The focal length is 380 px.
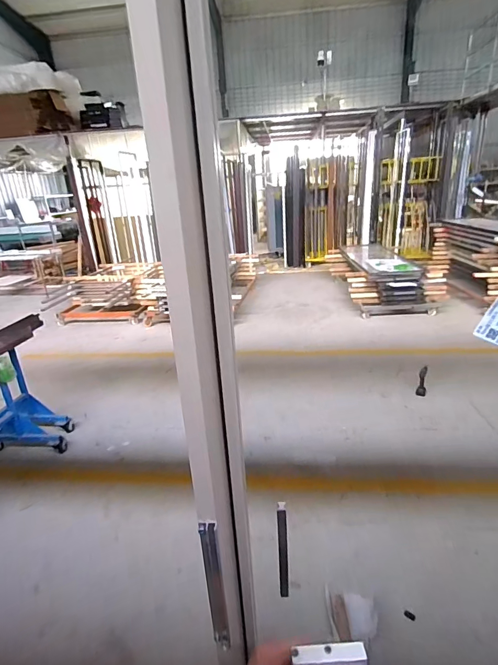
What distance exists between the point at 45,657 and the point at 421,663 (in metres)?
1.518

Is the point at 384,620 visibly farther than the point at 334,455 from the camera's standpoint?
No

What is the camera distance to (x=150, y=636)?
1653mm

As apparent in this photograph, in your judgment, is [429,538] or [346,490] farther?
[346,490]

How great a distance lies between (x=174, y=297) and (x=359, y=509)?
2.150 metres

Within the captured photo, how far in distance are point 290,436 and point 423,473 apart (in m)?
0.847

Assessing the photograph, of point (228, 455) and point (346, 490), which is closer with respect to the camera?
point (228, 455)

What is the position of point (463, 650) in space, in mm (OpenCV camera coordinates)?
(846, 1253, 1514)

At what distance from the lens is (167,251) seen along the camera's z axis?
0.275 m

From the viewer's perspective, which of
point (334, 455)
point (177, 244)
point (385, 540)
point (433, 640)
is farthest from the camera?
point (334, 455)

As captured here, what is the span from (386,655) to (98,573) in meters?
1.370

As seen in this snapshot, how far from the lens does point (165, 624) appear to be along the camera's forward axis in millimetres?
1686

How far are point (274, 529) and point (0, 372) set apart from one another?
1982 mm

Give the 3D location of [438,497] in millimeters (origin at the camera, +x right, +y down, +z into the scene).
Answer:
(1066, 928, 2155)

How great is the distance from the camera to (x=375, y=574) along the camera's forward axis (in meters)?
1.772

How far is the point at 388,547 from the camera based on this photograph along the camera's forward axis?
1.883 m

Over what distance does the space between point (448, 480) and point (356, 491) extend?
568mm

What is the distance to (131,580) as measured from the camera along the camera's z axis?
1902mm

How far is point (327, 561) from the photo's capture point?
72.47 inches

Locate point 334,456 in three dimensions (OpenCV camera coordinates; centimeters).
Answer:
(52.7, 76.7, 237.6)

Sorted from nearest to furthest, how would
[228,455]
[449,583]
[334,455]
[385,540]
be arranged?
[228,455], [449,583], [385,540], [334,455]

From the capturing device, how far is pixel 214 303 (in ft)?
1.279

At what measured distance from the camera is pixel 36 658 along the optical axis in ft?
5.214
